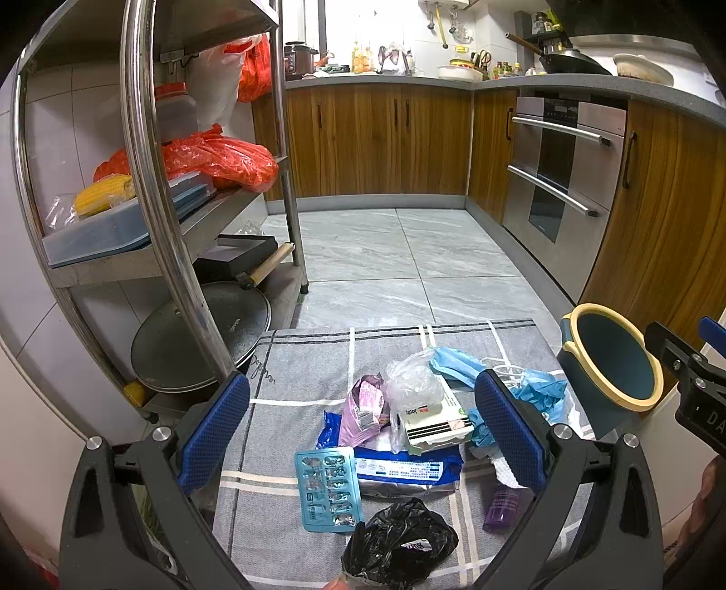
- Taking depth into account, what's the distance between the point at (193, 173) and the table at (291, 363) in metres? Round it.
- Somewhere around 0.32 m.
- Please report the distance between the lens and the table at (291, 363). Give it in metres. Round it.
- 0.41 m.
- distance from camera to the point at (583, 189) in metres? Round it.
- The point at (583, 189) sits about 0.57 m away.
- Compared with the point at (441, 200), is the point at (193, 173) farther from the camera? Answer yes or no.
- no
- I'm wondering how far the point at (321, 535) is from the point at (402, 395). Give it in metres. Round it.
- About 0.18 m apart.
- how far between the point at (583, 189) and the point at (441, 200)
Give it in metres. Round it.
- Around 1.04 m, point to point.
